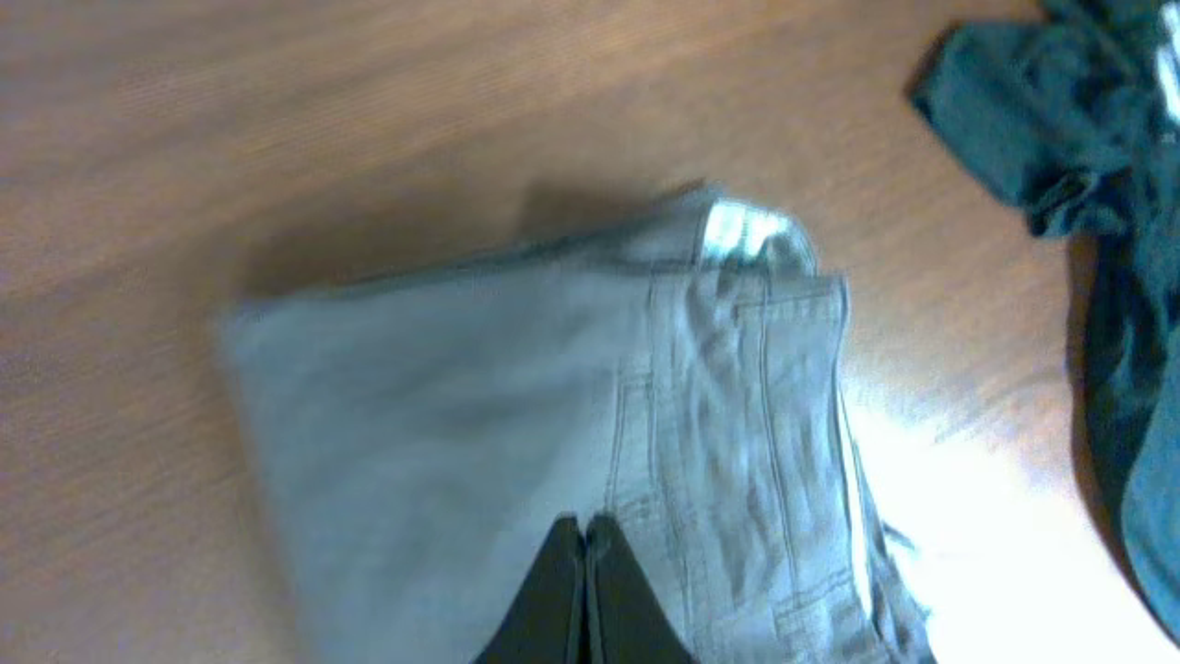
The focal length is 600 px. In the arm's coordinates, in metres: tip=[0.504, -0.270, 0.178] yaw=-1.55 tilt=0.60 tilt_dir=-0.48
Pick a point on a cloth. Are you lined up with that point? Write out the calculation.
Cloth: at (583, 377)
Spot straight below the gripper: (465, 435)
Gap right in the picture ≈ 0.051 m
Gap up in the picture ≈ 0.025 m
Picture right, in the arm's axes = (cos(yaw), sin(yaw)) = (cos(-1.55), sin(-1.55)) = (0.021, -1.000)
Picture up, in the arm's axes = (-sin(yaw), cos(yaw)) = (1.000, 0.021)
Move = gap right × picture right + gap up × picture up = 0.051 × (0.021, -1.000) + 0.025 × (1.000, 0.021) = (0.026, -0.050) m
Goal = tip + move = (0.504, -0.270) + (0.026, -0.050) = (0.530, -0.320) m
Distance to move = √(0.026² + (-0.050)²) = 0.056 m
Lined up (within 0.02 m)? 0.056 ≥ 0.02, so no
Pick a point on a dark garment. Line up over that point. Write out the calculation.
Dark garment: at (1038, 94)
Spot straight below the gripper: (465, 435)
Gap right in the picture ≈ 0.352 m
Gap up in the picture ≈ 0.206 m
Picture right, in the arm's axes = (cos(yaw), sin(yaw)) = (cos(-1.55), sin(-1.55)) = (0.021, -1.000)
Picture up, in the arm's axes = (-sin(yaw), cos(yaw)) = (1.000, 0.021)
Move = gap right × picture right + gap up × picture up = 0.352 × (0.021, -1.000) + 0.206 × (1.000, 0.021) = (0.213, -0.348) m
Goal = tip + move = (0.504, -0.270) + (0.213, -0.348) = (0.717, -0.618) m
Distance to move = √(0.213² + (-0.348)²) = 0.408 m
Lined up already (within 0.02 m)? 0.408 ≥ 0.02, so no
